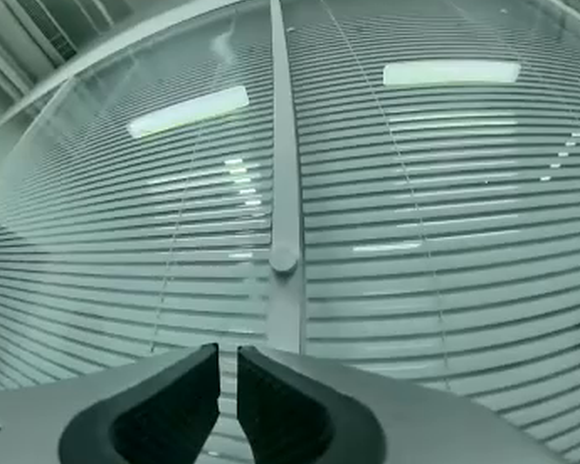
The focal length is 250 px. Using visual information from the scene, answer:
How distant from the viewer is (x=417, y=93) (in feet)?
1.362

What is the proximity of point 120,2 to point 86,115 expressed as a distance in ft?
7.316

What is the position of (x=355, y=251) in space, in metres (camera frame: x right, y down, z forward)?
(0.077, 0.023, 0.304)

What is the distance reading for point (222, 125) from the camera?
0.459m

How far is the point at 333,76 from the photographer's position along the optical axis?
0.477m

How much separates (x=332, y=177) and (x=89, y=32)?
2.999m

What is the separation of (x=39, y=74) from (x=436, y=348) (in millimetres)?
3361

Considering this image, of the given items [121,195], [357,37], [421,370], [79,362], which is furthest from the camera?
[357,37]

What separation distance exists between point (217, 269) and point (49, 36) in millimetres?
2835

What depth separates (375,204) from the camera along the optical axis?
330 millimetres

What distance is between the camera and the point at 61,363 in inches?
10.84

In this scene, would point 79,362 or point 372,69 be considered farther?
point 372,69

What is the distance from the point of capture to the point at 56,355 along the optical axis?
28.2 centimetres

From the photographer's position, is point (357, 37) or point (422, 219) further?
point (357, 37)

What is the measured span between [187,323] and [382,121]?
0.418 m

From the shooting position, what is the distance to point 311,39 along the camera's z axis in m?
0.576

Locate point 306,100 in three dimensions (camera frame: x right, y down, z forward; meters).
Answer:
(0.040, -0.247, 0.452)

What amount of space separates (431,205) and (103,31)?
116.45 inches

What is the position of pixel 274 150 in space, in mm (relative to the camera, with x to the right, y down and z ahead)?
(-19, -116, 352)

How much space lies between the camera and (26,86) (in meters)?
1.376

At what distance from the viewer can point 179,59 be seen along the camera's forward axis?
0.669 m

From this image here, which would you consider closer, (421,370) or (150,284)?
(421,370)

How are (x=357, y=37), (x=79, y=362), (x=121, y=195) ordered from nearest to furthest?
(x=79, y=362), (x=121, y=195), (x=357, y=37)
